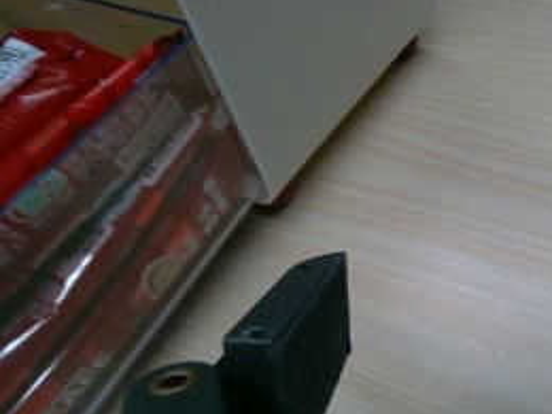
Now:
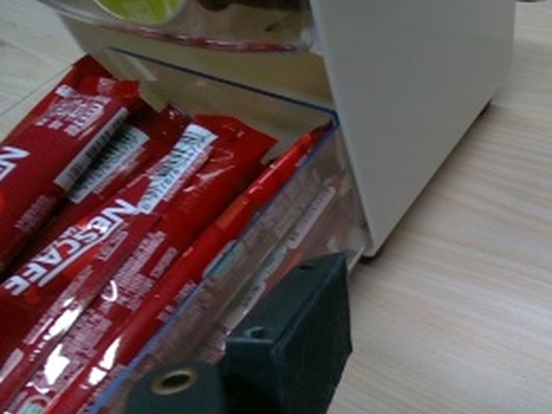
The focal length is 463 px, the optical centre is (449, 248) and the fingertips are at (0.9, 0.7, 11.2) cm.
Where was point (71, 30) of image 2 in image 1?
out of view
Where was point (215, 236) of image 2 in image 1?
[21, 163]
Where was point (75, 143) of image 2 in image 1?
out of view
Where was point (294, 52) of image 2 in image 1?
out of view
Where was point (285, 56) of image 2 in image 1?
out of view
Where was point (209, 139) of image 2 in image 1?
[32, 55]
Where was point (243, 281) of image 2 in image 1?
[74, 220]
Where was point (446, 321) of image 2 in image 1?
[367, 276]
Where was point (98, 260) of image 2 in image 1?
out of view
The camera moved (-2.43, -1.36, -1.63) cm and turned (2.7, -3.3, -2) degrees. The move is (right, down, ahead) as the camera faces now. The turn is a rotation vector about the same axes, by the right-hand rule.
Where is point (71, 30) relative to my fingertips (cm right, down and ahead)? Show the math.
Same point in image 1: out of view, so can't triangulate
Estimated depth ≈ 17.1 cm
Right of the camera = (x − centre x) × depth / focal length = (71 − 449) × 17.1 / 463 = -14.0 cm
Down from the camera = (y − centre y) × depth / focal length = (30 − 248) × 17.1 / 463 = -8.1 cm
Offset = (right, down, depth) − fingertips = (-14.0, -8.1, 17.1) − (0.9, 0.7, 11.2) = (-14.9, -8.8, 5.9) cm
Is that point where the fingertips would close? no
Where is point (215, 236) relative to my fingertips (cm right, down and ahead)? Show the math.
Same point in image 1: (21, 163)
Lens distortion: small
With the camera's turn undone = (21, 163) rotated by (-2.7, 3.3, 2) degrees = (74, 175)
Parallax in x = 74 − 215 = -141 px
Pixels from centre = 74 − 449 = -375 px
Depth = (focal length × move right − pixels from centre × move ahead) / parallax = (463 × (-2.43) − (-375) × (-1.63)) / (-141) = (-1125.09 − 611.25) / (-141) = -1736.34 / (-141) = 12.3 cm
Right of the camera = (x − centre x) × depth / focal length = (215 − 449) × 12.3 / 463 = -6.2 cm
Down from the camera = (y − centre y) × depth / focal length = (236 − 248) × 12.3 / 463 = -0.3 cm
Offset = (right, down, depth) − fingertips = (-6.2, -0.3, 12.3) − (0.9, 0.7, 11.2) = (-7.1, -1.0, 1.1) cm
Is that point where the fingertips would close? no
